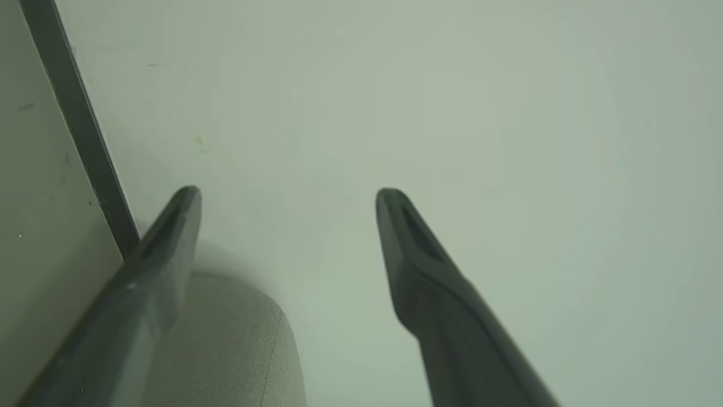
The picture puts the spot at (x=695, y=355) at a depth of 78.3 cm.
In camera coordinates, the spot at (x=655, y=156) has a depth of 62.8 cm.
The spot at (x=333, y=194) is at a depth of 66.2 cm.
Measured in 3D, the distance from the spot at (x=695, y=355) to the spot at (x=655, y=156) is 37.7 cm.
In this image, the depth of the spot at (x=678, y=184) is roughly 65.1 cm.
